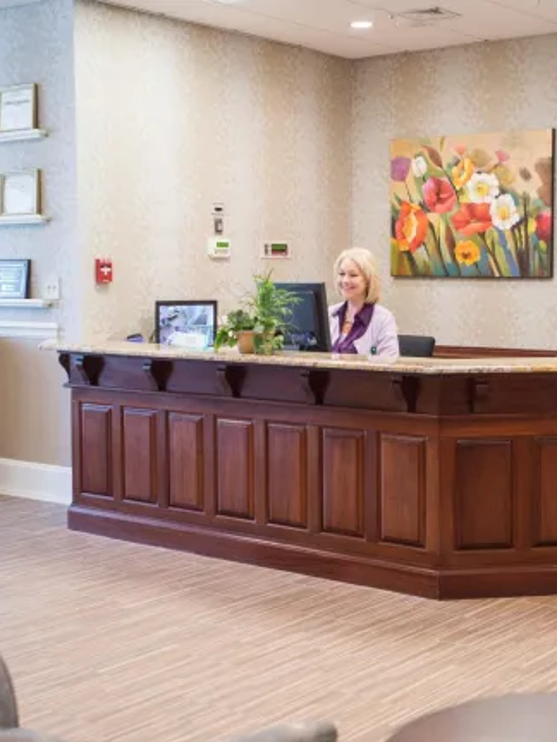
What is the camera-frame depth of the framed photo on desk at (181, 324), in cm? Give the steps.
Edges: (154, 325), (217, 325)
True size across the view ≈ 37.7 cm
Apparent size = 217 - 154 = 63 px
Focal length ≈ 1170 px
Distance = focal length * true size / apparent size = 1170 * 37.7 / 63 = 700.1 cm
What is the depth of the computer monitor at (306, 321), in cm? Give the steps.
Edges: (302, 282), (302, 351)
True size across the view ≈ 32.9 cm
Apparent size = 351 - 282 = 69 px
Distance = focal length * true size / apparent size = 1170 * 32.9 / 69 = 557.9 cm
